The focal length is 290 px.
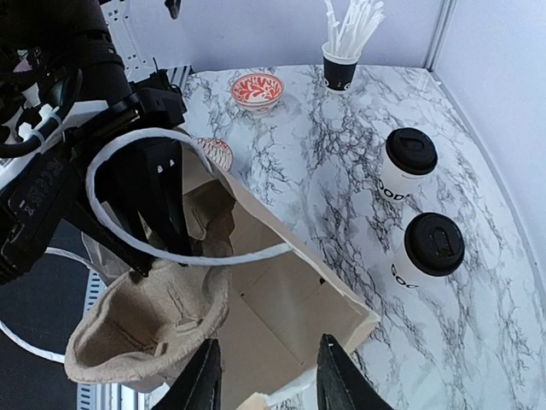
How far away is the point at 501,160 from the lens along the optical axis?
0.522 meters

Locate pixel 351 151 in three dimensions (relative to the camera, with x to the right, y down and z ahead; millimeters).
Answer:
(171, -102, 564)

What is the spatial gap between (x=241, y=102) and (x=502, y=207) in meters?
0.597

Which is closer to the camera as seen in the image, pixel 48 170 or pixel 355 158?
pixel 48 170

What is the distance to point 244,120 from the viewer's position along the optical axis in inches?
24.61

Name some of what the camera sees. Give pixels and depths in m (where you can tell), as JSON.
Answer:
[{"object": "marble tabletop", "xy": [358, 129], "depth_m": 0.597}, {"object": "tan paper bag", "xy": [287, 299]}]

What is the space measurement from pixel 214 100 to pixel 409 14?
1.959 ft

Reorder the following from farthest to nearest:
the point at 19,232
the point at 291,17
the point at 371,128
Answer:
the point at 291,17
the point at 371,128
the point at 19,232

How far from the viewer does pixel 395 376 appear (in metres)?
0.343

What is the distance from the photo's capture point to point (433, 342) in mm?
362

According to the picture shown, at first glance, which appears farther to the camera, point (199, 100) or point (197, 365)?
point (199, 100)

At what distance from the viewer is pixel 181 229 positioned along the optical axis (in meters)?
0.173

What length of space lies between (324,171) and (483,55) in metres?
0.518

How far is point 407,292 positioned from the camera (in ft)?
1.341

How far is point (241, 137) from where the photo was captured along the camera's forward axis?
0.596m

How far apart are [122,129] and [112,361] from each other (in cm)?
11.1

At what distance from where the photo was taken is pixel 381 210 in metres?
0.489

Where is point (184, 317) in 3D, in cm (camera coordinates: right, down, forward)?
(-5.3, 7.4, 17.7)
